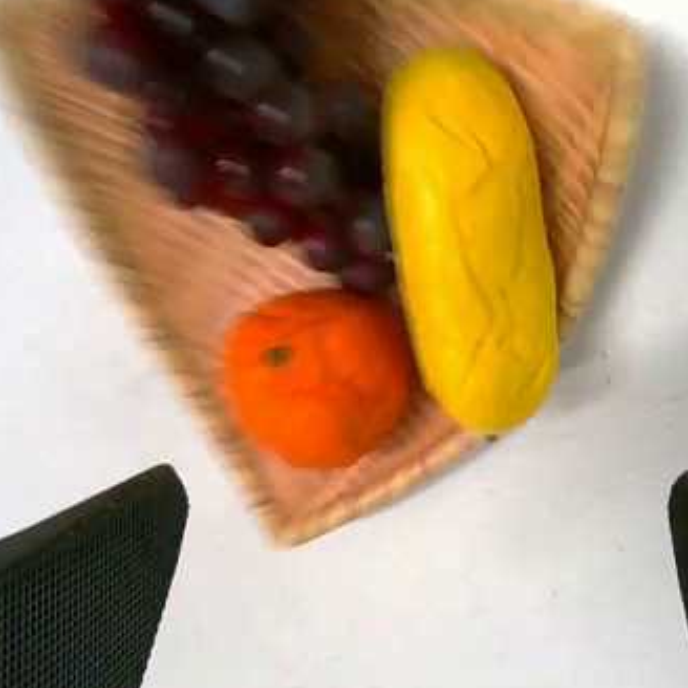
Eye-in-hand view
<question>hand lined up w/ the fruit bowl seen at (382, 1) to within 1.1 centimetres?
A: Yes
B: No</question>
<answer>B</answer>
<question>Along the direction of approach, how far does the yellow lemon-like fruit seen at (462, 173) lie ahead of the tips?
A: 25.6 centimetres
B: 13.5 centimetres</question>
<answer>B</answer>
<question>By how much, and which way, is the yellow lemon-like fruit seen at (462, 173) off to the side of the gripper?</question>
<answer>Right 0.6 centimetres</answer>
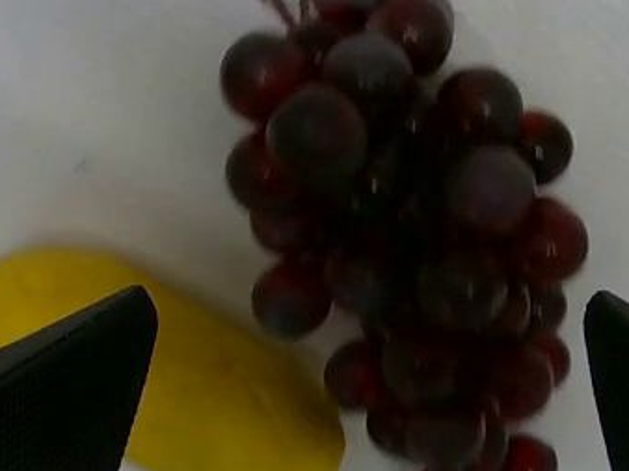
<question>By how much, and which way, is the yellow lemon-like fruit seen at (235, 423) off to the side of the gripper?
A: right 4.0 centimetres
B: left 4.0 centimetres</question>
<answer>B</answer>
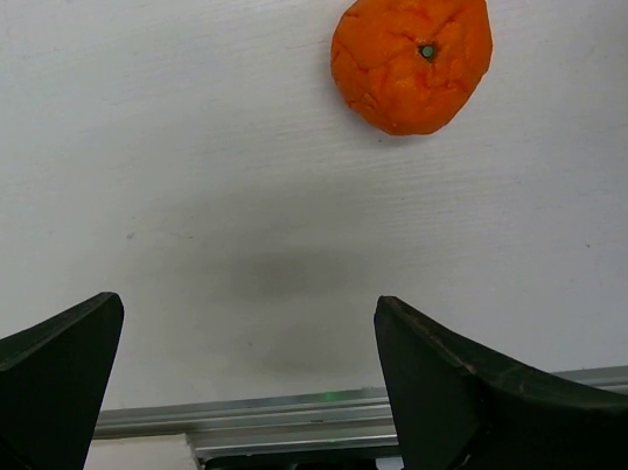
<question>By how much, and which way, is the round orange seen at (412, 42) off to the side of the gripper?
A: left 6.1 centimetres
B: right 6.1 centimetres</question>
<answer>B</answer>
